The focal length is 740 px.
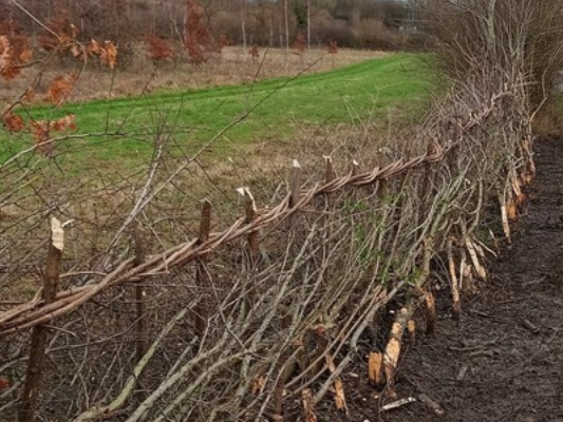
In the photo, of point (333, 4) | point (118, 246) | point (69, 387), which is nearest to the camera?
point (69, 387)

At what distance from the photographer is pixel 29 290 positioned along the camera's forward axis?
12.9 ft

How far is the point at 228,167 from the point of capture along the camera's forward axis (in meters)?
11.0

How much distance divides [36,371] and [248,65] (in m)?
28.5

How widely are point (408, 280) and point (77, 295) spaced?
133 inches

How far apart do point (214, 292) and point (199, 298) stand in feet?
0.38

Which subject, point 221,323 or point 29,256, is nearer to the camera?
point 29,256

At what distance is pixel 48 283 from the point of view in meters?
2.04

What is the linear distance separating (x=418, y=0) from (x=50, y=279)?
56.2 ft

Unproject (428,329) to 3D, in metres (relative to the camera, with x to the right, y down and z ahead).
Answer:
(1.03, 0.84, 5.24)

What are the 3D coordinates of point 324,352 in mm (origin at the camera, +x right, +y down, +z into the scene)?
(239, 785, 4091)

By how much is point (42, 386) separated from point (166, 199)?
94.1 inches

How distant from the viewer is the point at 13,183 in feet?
10.4

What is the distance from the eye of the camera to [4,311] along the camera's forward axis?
200 centimetres

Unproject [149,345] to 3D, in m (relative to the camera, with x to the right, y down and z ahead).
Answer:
(-0.56, 0.57, 3.11)

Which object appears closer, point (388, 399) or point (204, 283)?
point (204, 283)

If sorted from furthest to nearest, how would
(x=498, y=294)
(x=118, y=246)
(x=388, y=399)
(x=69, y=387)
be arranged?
(x=498, y=294), (x=388, y=399), (x=118, y=246), (x=69, y=387)

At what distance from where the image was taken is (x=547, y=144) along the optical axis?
14.7 meters

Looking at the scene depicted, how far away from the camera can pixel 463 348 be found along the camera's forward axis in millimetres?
5095

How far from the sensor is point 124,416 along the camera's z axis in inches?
115

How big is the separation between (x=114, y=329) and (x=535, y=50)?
13.9 meters

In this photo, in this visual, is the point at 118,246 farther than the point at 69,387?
Yes

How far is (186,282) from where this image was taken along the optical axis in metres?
3.24
